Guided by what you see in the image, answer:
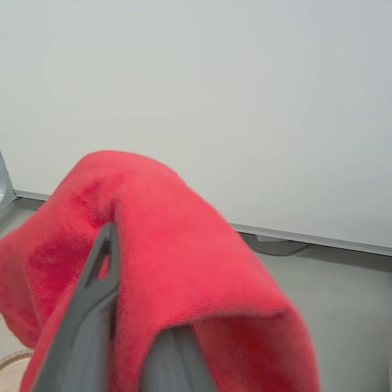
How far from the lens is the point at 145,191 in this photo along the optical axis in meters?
0.085

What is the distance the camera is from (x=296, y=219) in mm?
755

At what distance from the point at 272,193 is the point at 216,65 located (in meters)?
0.265

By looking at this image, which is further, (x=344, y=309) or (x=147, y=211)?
(x=344, y=309)

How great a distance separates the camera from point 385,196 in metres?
0.688

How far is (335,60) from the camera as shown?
58.3 centimetres

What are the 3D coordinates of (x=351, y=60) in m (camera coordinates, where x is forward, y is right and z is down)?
(0.579, 0.225, -0.199)

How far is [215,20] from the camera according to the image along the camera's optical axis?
1.911 ft

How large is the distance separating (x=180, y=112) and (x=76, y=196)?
60.4 cm

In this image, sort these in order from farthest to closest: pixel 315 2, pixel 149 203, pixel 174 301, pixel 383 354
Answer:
pixel 383 354 > pixel 315 2 > pixel 149 203 > pixel 174 301

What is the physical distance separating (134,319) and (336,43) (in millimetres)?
604

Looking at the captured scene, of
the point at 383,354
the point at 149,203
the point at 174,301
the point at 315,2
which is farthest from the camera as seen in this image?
the point at 383,354

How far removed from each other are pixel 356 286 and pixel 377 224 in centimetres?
13.4

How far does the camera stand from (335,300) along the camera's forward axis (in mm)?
730

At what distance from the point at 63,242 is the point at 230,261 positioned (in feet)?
0.154

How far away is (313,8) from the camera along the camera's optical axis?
0.552 meters

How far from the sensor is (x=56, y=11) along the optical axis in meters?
0.618

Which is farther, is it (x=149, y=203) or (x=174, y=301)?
(x=149, y=203)

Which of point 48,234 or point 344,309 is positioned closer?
point 48,234

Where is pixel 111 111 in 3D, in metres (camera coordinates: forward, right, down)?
(0.705, -0.171, -0.172)

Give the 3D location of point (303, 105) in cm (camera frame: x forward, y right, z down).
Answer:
(62.8, 17.1, -14.8)

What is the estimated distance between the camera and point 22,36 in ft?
2.147
